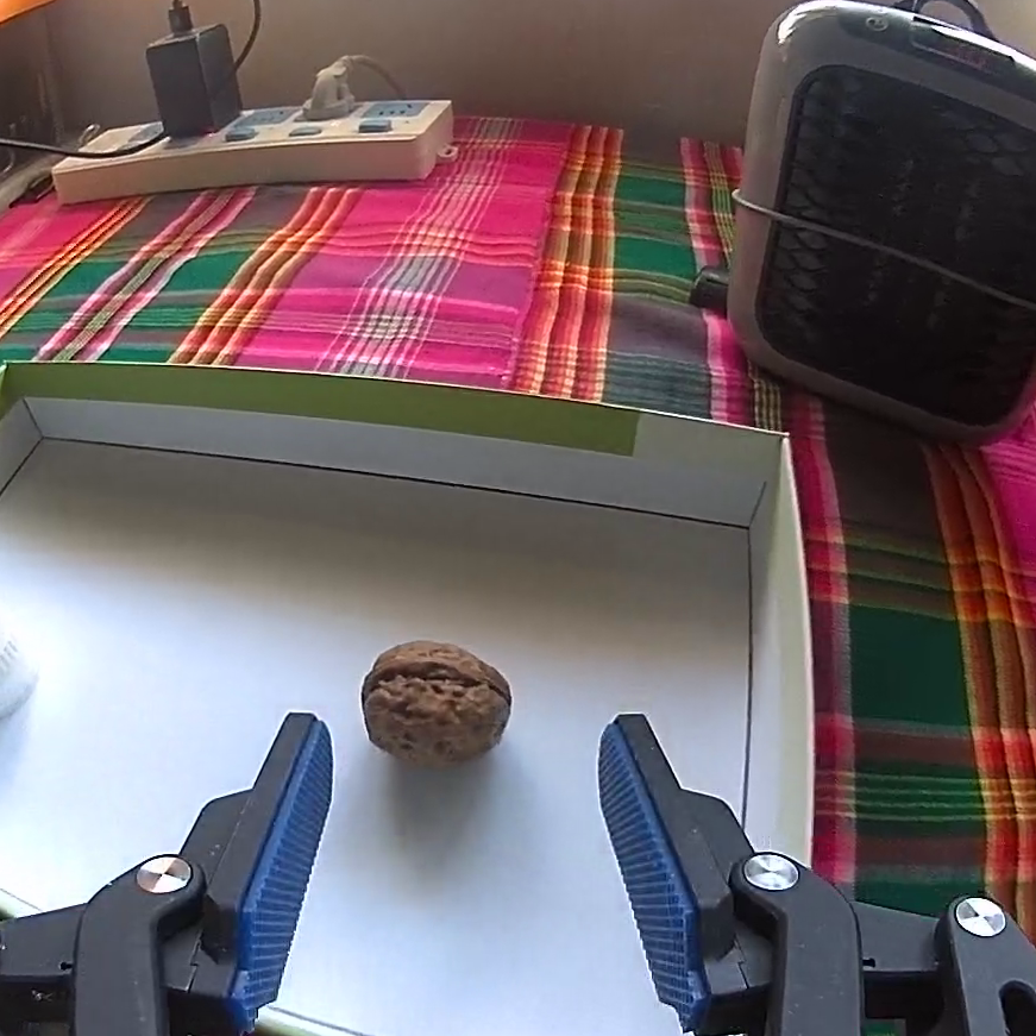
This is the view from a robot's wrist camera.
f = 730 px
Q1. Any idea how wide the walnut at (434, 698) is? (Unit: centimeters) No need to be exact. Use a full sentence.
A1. The walnut at (434, 698) measures 3cm across.

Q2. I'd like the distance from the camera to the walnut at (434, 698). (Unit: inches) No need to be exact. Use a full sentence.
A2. In camera coordinates, the walnut at (434, 698) has a depth of 5in.

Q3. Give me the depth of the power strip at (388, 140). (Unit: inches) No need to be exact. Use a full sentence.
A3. In this image, the depth of the power strip at (388, 140) is roughly 13in.

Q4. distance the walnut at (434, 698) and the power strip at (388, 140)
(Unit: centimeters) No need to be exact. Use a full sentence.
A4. In the real scene, the walnut at (434, 698) and the power strip at (388, 140) are separated by 31cm, point to point.

